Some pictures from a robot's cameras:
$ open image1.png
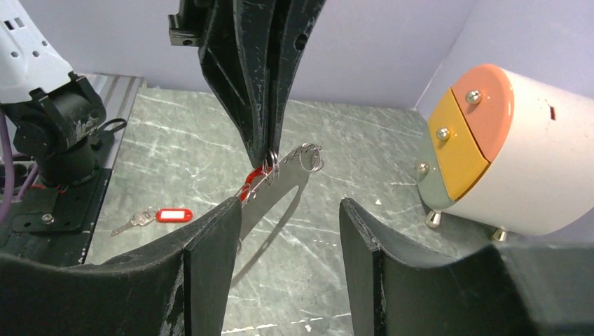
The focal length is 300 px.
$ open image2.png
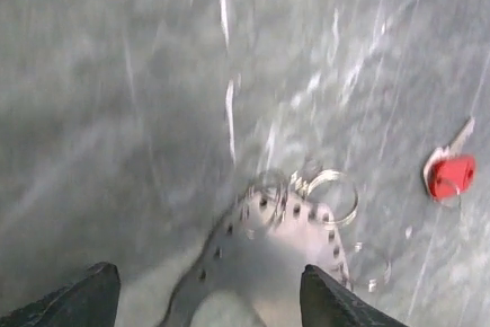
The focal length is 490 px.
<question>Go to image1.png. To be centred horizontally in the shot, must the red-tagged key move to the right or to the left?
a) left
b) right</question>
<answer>b</answer>
